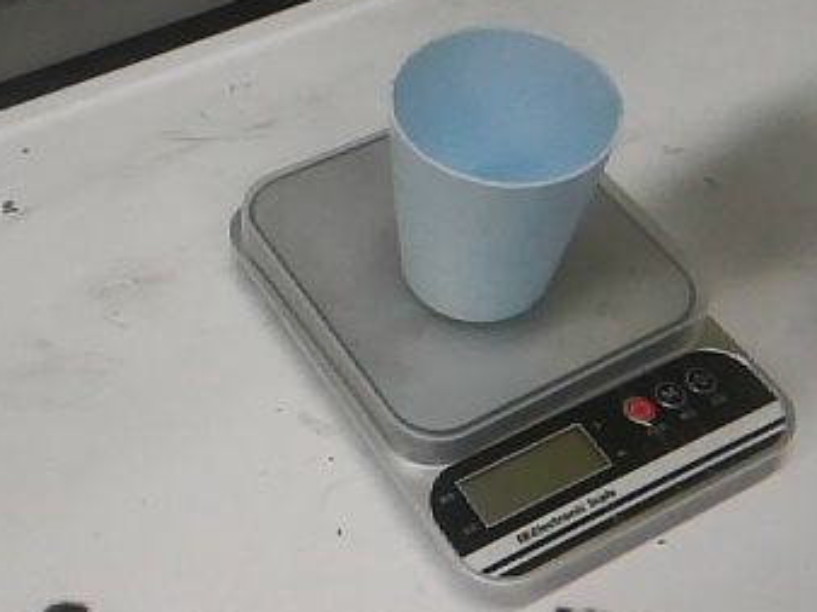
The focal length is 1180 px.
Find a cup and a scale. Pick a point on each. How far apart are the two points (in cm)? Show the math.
Cup: pixel (506, 117), depth ≈ 42.0 cm
Scale: pixel (554, 436), depth ≈ 42.8 cm
Gap in the image plane ≈ 11.5 cm
Depth gap = 42.8 - 42.0 = 0.8 cm
Distance = sqrt(gap in the image plane^2 + depth gap^2) = sqrt(11.5^2 + 0.8^2) = 11.5 cm
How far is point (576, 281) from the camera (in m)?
0.45
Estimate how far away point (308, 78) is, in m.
0.57
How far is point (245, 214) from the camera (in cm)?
47.0
